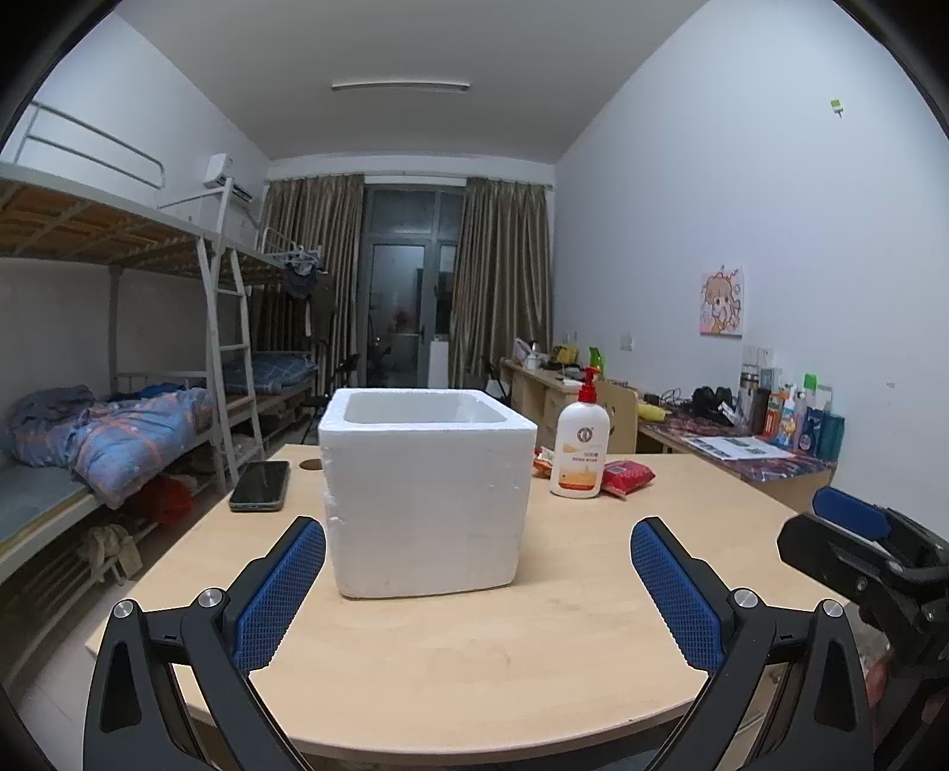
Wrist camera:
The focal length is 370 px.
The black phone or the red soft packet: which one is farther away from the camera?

red soft packet

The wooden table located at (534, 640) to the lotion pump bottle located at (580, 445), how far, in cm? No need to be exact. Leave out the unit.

31

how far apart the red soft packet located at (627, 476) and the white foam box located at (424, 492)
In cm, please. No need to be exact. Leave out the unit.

39

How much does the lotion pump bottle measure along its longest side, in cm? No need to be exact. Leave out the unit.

20

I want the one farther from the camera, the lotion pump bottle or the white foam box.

lotion pump bottle

